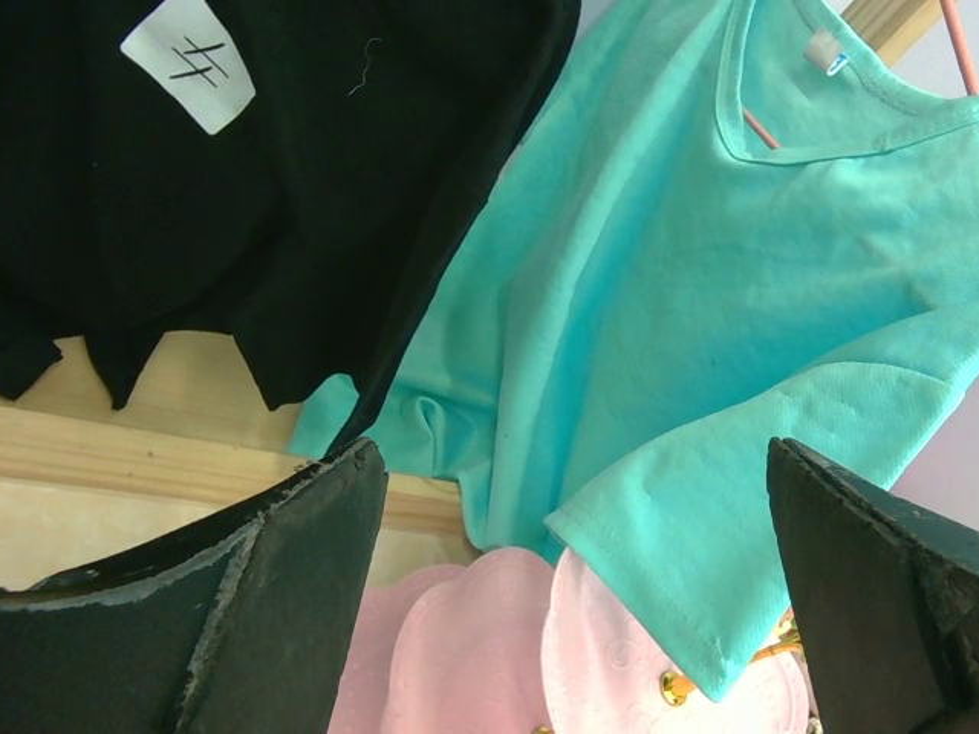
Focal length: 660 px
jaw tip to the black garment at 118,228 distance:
309 millimeters
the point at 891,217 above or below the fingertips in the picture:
above
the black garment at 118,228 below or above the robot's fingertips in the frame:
above
